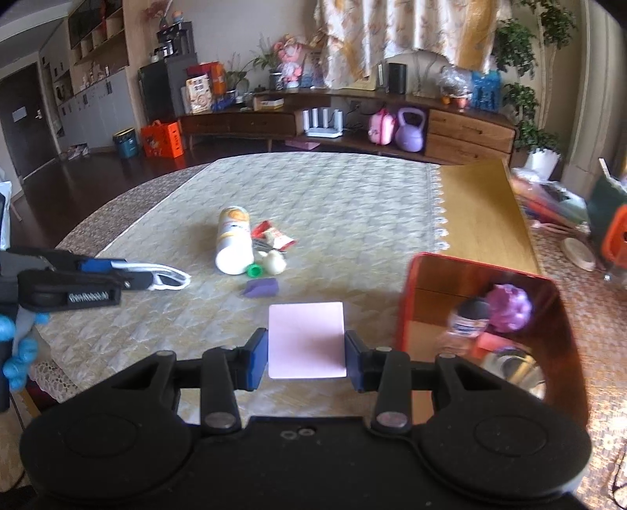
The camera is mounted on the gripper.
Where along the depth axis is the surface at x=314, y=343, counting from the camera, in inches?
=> 5.4 inches.
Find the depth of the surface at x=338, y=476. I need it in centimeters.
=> 4.2 centimeters.
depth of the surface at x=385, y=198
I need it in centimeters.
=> 49.8 centimeters.
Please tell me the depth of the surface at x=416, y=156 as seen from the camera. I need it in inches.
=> 60.1 inches.
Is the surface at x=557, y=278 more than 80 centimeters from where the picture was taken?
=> No.
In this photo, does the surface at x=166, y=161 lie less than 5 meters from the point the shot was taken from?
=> Yes.
